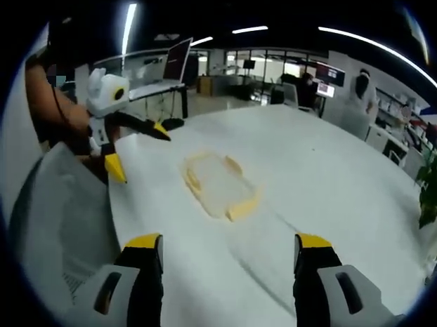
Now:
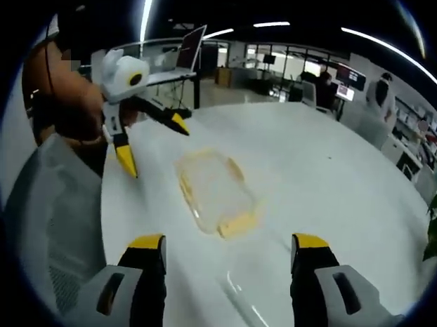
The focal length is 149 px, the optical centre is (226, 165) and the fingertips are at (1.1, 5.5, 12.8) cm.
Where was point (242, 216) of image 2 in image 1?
[245, 202]
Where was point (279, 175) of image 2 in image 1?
[272, 168]
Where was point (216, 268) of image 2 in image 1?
[228, 246]
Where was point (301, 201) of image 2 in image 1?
[295, 188]
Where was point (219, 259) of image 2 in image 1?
[230, 238]
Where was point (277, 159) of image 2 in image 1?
[268, 155]
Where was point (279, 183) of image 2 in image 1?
[273, 174]
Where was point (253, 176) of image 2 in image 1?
[250, 169]
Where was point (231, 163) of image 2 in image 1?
[228, 160]
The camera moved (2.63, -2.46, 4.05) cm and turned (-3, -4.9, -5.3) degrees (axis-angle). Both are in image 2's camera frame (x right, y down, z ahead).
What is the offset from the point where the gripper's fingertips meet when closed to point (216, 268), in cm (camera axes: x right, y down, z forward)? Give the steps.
In image 1: (228, 246)
Lens distortion: too large to triangulate
Depth by eye ≈ 16.2 cm
Right of the camera ≈ -1.4 cm
Down from the camera ≈ 13.6 cm
Offset = (right, down, depth) - fingertips = (-1.4, 13.6, 16.2) - (1.1, 5.5, 12.8) = (-2.5, 8.1, 3.4) cm
If I closed now, would that point be between the fingertips? no
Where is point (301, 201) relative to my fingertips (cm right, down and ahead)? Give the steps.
In image 1: (295, 188)
Lens distortion: too large to triangulate
Depth by eye ≈ 25.9 cm
Right of the camera ≈ 14.7 cm
Down from the camera ≈ 7.1 cm
Offset = (right, down, depth) - fingertips = (14.7, 7.1, 25.9) - (1.1, 5.5, 12.8) = (13.6, 1.6, 13.1) cm
If I closed now, would that point be between the fingertips? no
